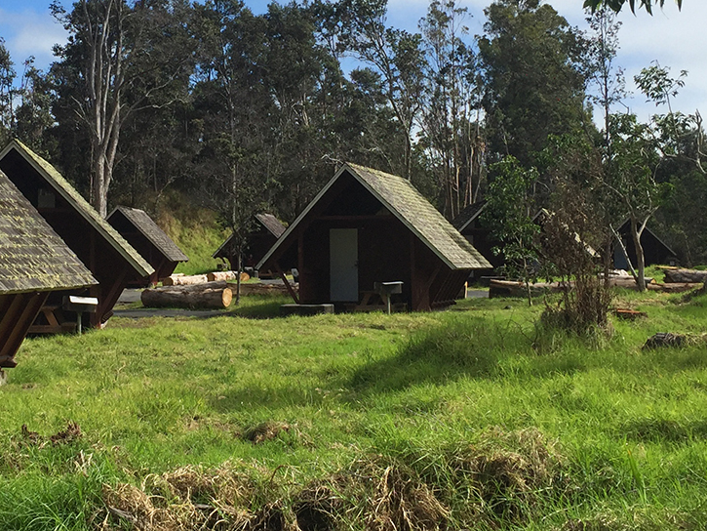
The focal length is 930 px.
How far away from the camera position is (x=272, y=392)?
35.2 ft

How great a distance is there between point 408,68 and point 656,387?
43807 mm

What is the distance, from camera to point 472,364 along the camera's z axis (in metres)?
11.8

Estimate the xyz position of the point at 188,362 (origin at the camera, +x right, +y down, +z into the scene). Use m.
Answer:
(-2.53, 1.48, 14.20)

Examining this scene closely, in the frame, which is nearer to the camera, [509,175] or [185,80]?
[509,175]

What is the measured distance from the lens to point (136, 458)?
6.73 m

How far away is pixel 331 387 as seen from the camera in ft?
36.8

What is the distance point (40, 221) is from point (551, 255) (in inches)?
300

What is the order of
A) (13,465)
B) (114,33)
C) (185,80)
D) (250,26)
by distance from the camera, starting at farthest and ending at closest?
1. (250,26)
2. (185,80)
3. (114,33)
4. (13,465)

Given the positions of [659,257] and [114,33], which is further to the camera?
[659,257]

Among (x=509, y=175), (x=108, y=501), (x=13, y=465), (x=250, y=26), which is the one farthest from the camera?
(x=250, y=26)

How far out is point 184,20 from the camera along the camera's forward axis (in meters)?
43.3

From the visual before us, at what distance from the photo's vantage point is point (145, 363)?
1410 centimetres

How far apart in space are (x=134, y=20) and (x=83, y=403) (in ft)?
96.4

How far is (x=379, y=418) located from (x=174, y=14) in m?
34.2

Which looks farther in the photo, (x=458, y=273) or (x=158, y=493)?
(x=458, y=273)

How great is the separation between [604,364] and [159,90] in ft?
115

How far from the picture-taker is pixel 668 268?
1633 inches

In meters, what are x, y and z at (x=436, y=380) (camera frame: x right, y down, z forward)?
(0.92, 1.31, 11.16)

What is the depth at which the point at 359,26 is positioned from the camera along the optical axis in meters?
51.4

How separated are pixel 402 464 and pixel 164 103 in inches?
1557

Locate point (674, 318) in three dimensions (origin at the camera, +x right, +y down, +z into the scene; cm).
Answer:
(629, 100, 1981)

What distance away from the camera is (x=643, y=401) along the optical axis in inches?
364
